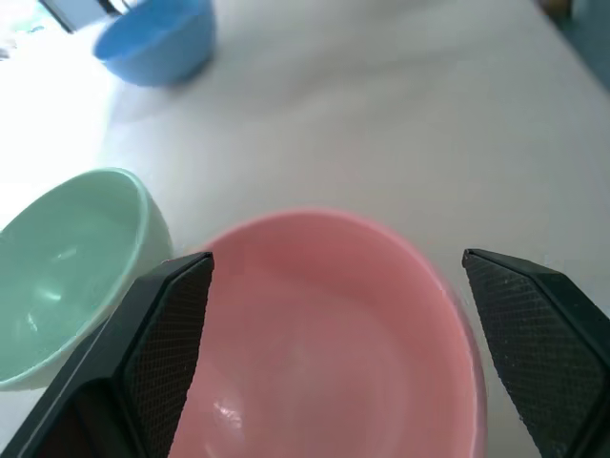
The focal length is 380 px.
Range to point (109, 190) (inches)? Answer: 9.3 inches
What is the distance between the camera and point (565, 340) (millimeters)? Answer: 63 millimeters
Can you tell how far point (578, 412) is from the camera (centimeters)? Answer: 6.1 centimeters
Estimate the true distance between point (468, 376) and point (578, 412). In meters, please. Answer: 0.050 meters
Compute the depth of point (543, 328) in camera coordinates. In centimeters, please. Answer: 6.9 centimeters
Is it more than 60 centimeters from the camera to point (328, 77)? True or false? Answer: False
